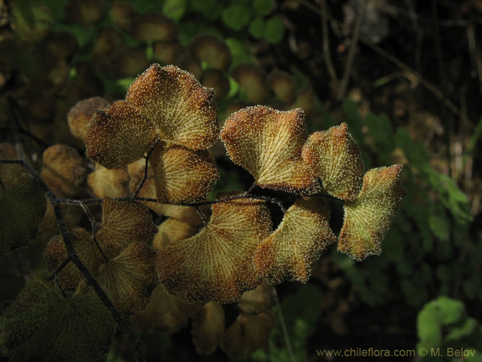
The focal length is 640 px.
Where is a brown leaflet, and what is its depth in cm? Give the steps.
Location: (270, 148)
Edges: (233, 113), (315, 190)
Size in the image = sqrt((315 - 233)**2 + (190 - 113)**2) = 112 px
Physical size ~ 1.5 cm
Distance = focal length * physical size / size in the image = 640 * 1.5 / 112 = 8.6 cm
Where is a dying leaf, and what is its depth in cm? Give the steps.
Location: (216, 254)
Edges: (173, 294), (267, 209)
Size in the image = sqrt((267 - 173)**2 + (294 - 209)**2) = 127 px
Physical size ~ 1.7 cm
Distance = focal length * physical size / size in the image = 640 * 1.7 / 127 = 8.6 cm
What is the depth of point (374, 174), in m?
0.089
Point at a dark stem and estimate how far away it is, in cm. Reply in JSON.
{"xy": [145, 169], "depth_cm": 8.6}
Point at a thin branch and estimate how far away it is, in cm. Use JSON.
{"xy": [93, 229], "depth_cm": 8.8}
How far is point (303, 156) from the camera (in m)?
0.083
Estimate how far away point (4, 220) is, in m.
0.089
